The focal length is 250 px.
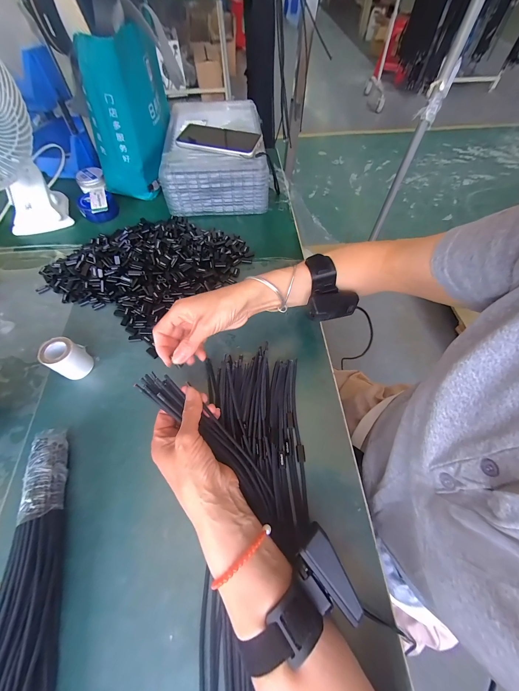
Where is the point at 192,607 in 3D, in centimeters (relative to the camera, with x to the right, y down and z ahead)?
(-6.5, 25.5, 24.5)

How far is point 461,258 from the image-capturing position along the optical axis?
243mm

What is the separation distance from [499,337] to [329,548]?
9.00 inches

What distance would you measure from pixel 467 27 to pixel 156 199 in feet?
3.30

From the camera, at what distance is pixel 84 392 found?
0.35 meters

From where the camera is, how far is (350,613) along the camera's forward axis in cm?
21.1

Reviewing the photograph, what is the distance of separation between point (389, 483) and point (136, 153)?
0.70 m

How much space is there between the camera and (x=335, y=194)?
201.5cm

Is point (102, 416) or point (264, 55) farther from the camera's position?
point (264, 55)

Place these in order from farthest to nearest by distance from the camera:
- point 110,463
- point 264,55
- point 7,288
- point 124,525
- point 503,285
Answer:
point 264,55 → point 7,288 → point 110,463 → point 124,525 → point 503,285

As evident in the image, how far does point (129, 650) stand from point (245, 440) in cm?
20.4

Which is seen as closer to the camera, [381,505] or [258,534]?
[258,534]

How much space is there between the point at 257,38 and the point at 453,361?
1154 mm

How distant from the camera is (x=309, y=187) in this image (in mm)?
2018

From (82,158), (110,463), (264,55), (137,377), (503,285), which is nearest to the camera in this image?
(503,285)

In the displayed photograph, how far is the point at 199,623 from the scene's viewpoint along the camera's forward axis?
24.1 centimetres

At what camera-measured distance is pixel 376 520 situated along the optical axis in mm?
307

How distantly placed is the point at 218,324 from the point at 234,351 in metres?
0.09

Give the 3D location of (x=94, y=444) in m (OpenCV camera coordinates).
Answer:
(-0.209, 0.125, 0.319)

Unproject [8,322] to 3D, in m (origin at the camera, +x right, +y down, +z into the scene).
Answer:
(-0.412, -0.038, 0.412)

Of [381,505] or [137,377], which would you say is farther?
[137,377]

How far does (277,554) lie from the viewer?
22.9cm

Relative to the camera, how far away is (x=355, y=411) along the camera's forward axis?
0.45 m
